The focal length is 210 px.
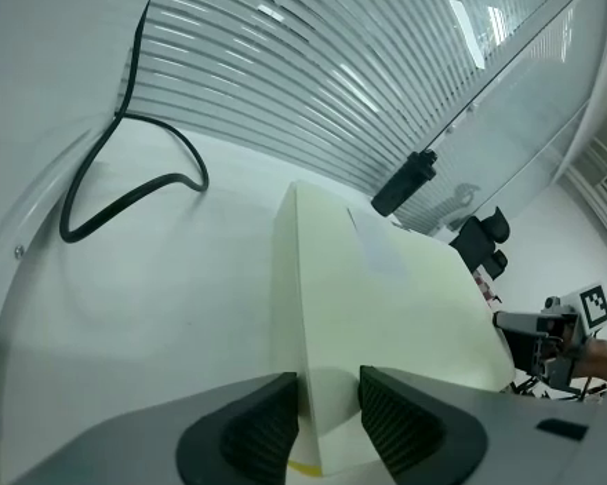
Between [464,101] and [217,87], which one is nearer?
[217,87]

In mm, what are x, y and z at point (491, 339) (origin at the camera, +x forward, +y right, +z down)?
(150, 193, 97)

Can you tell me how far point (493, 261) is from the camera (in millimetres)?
2423

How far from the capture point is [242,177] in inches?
11.96

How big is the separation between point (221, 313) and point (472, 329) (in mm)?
223

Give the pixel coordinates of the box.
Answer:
(392, 296)

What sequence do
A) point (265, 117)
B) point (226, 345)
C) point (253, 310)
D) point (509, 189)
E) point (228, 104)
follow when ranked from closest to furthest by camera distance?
point (226, 345), point (253, 310), point (228, 104), point (265, 117), point (509, 189)

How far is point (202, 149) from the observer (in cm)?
29.1

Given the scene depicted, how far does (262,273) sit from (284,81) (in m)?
0.325

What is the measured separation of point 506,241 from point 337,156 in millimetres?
3860

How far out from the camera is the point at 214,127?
325 mm

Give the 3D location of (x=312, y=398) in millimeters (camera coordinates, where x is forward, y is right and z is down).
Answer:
(88, 3, 79)

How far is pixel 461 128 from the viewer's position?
530 millimetres

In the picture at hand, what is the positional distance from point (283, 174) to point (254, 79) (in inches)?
6.76

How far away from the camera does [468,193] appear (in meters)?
0.954

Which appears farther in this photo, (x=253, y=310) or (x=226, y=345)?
(x=253, y=310)

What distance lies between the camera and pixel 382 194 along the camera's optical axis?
1.849 feet

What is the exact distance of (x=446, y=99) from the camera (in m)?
0.445
